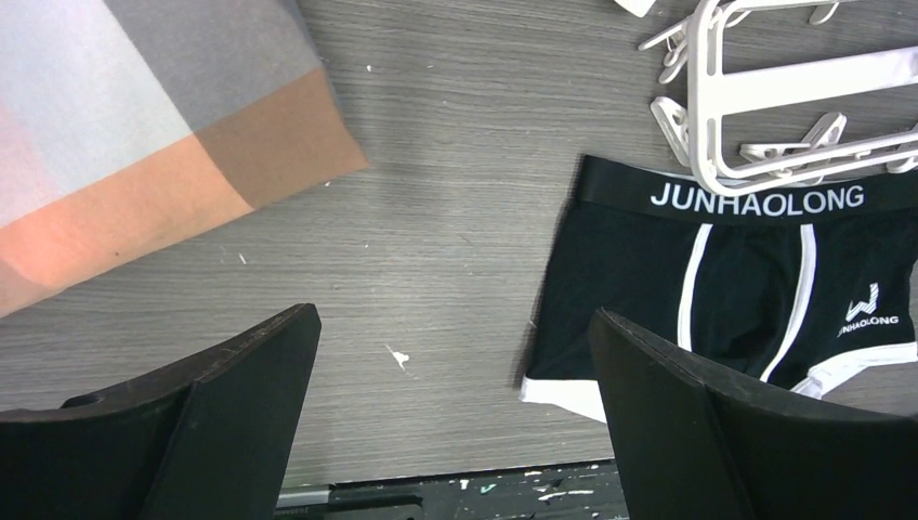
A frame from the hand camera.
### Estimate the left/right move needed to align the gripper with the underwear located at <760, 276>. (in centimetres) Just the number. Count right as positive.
24.5

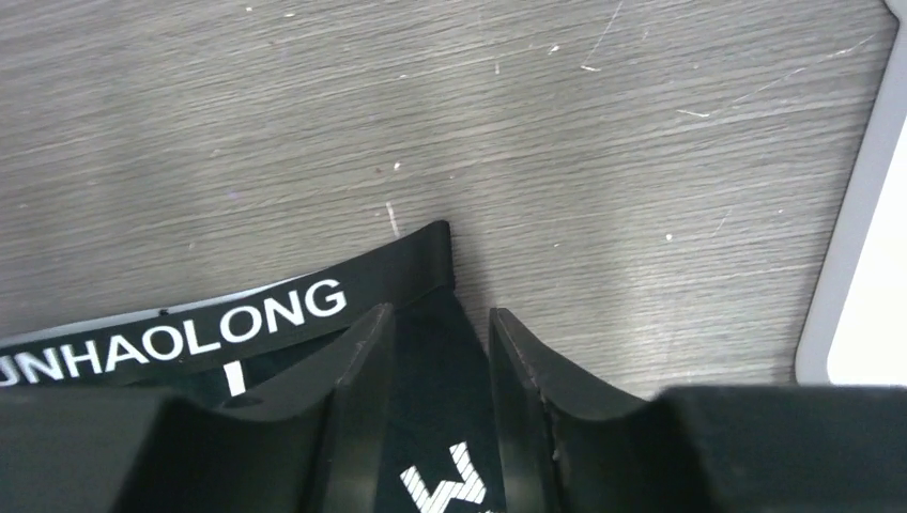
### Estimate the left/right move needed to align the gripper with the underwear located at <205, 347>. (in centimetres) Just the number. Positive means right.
-11.5

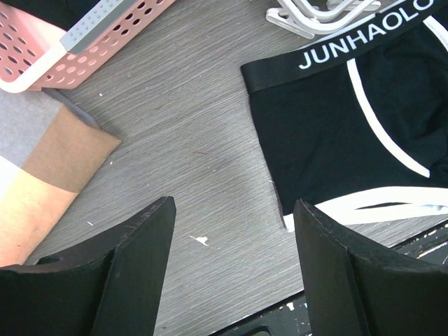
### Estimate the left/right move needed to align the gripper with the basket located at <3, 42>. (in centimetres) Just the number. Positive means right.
-20.8

